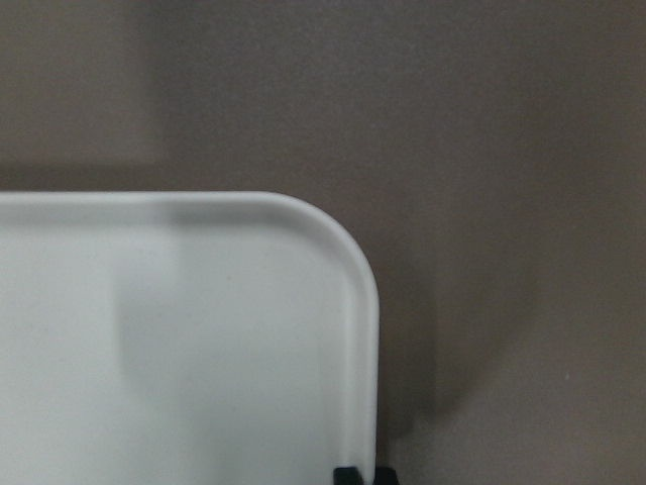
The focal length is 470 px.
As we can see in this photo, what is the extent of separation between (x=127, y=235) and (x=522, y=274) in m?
0.124

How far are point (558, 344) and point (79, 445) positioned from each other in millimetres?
158

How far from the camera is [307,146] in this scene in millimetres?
141

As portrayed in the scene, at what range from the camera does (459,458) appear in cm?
15.9

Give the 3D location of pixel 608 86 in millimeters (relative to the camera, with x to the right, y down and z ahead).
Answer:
(85, -46, 139)

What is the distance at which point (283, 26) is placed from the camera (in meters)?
0.136

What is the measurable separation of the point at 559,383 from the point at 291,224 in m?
0.103

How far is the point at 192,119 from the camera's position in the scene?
140 mm

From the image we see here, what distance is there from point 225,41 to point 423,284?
95 millimetres

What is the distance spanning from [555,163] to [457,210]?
1.29 inches

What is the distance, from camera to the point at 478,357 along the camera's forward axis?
153 millimetres

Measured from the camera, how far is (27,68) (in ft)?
0.450

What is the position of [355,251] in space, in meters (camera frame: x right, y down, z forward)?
(0.010, 0.003, 0.142)

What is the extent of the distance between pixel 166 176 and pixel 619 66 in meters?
0.140

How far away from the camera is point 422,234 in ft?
0.479

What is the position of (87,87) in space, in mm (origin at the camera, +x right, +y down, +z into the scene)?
(-70, -46, 138)

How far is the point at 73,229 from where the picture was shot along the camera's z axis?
0.142 metres

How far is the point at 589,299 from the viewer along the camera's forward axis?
0.492ft
